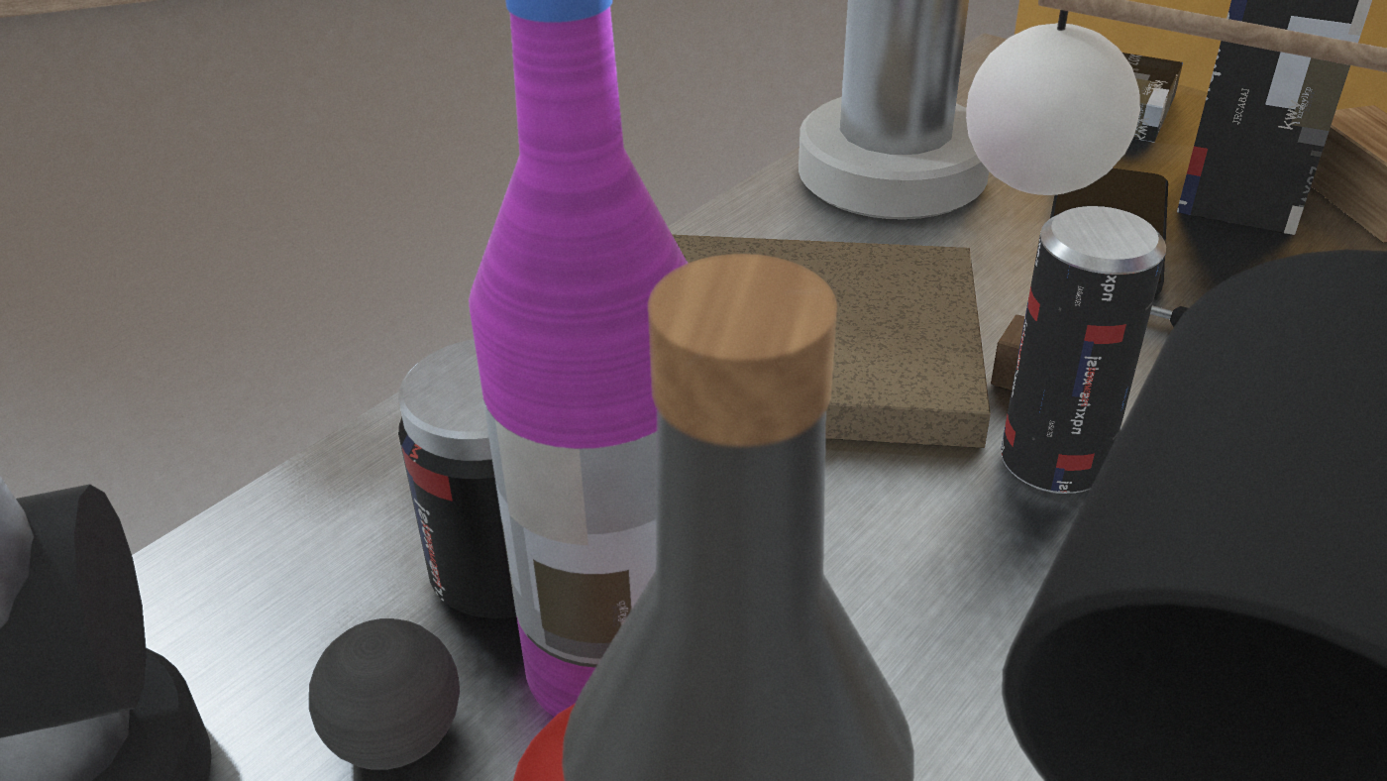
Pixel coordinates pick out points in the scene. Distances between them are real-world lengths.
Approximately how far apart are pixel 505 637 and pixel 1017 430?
260mm

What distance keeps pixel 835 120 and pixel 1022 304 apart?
0.674 feet

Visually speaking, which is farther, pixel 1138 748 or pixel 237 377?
pixel 237 377

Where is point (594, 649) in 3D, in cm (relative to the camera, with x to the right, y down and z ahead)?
(-3.7, 9.7, 46.1)

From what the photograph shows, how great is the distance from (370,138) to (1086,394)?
1971 mm

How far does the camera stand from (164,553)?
1.888 ft

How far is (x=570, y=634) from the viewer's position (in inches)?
18.06

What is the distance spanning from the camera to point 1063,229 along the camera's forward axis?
1.757 feet

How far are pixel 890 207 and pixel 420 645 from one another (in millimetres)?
462

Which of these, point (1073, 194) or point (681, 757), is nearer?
point (681, 757)

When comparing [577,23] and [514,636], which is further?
[514,636]

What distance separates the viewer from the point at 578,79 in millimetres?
347

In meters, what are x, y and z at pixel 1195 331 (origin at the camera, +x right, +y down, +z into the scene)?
(0.094, -0.011, 0.231)

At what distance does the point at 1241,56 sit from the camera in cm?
73.7

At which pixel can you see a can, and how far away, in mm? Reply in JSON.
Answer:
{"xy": [1080, 345], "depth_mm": 540}

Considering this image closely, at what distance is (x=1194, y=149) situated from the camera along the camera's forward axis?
0.781 metres

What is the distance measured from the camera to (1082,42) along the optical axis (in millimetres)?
394

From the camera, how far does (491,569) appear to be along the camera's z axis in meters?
0.514
